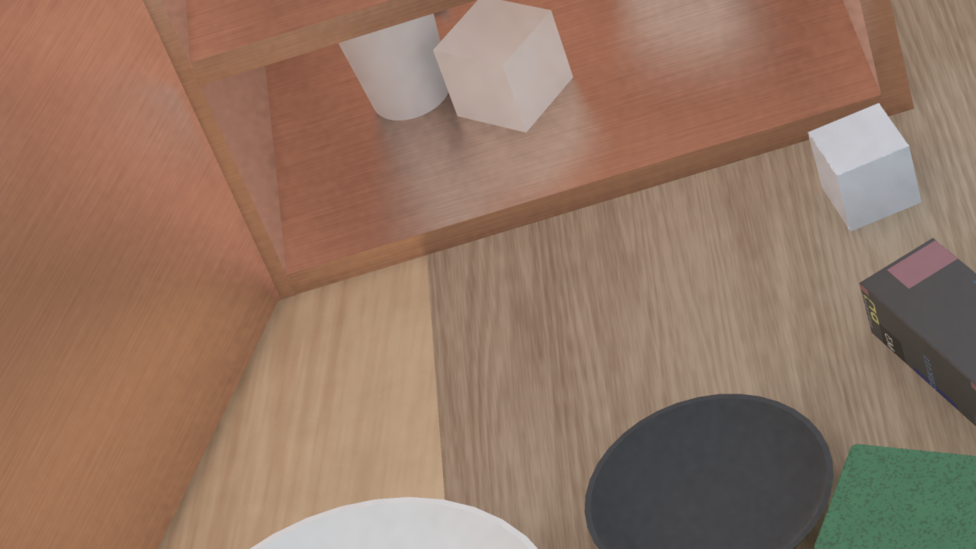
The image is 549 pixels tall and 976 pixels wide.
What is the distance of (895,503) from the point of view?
3.799ft

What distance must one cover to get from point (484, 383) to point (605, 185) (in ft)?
0.47

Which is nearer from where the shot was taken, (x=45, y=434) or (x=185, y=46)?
(x=45, y=434)

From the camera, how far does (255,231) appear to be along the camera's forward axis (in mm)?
1404

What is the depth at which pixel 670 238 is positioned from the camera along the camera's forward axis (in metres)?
1.39

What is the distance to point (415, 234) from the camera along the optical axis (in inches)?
55.99

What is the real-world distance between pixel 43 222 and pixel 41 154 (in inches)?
1.26

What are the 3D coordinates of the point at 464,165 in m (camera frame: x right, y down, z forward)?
(-0.013, -0.061, 1.454)

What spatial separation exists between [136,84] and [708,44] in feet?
1.16

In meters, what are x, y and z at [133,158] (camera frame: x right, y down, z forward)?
(-0.178, -0.058, 1.291)

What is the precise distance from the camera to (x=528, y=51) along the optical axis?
1444 mm

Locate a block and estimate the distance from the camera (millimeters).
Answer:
(865, 167), 1326 millimeters

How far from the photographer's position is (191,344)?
4.417ft

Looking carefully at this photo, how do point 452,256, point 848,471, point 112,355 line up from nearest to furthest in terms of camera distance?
point 848,471, point 112,355, point 452,256

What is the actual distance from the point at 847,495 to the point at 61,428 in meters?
0.38

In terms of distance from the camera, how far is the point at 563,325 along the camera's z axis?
1.36 meters

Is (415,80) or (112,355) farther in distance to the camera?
(415,80)

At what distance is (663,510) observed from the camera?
1240 mm
